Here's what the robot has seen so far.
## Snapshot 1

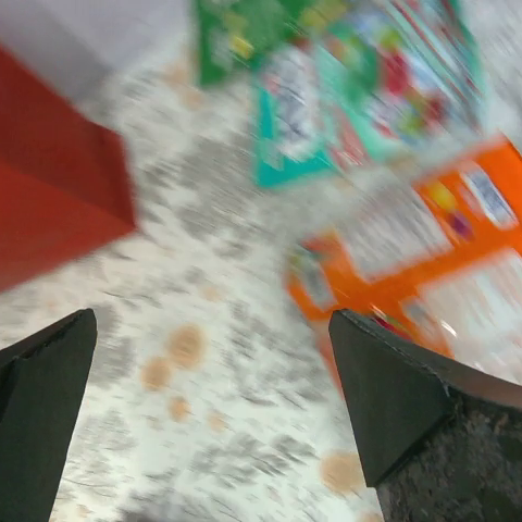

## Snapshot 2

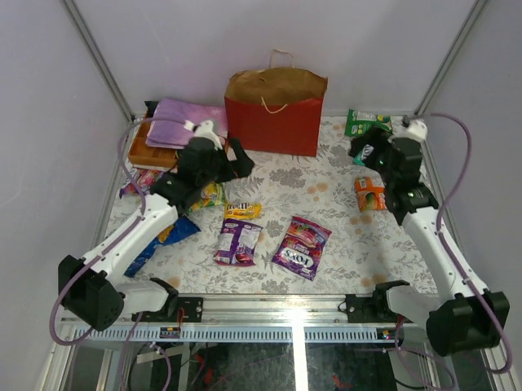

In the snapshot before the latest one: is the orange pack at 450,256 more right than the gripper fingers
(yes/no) Yes
